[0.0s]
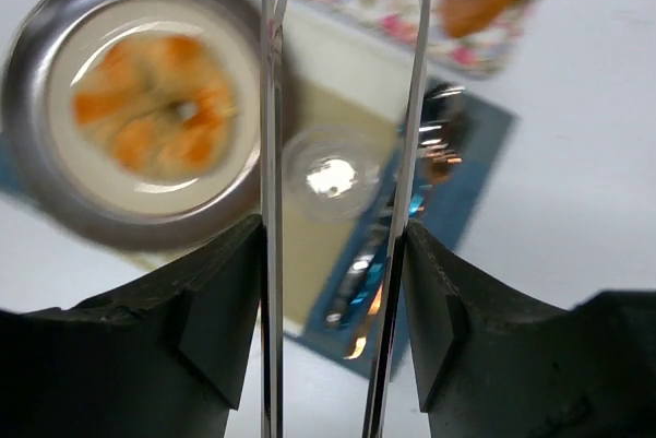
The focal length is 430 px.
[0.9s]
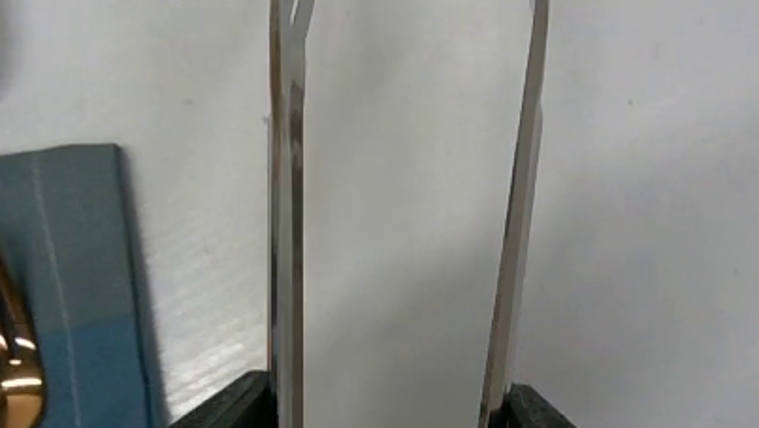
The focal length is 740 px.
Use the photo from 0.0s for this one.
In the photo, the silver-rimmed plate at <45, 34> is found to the left of the gripper.
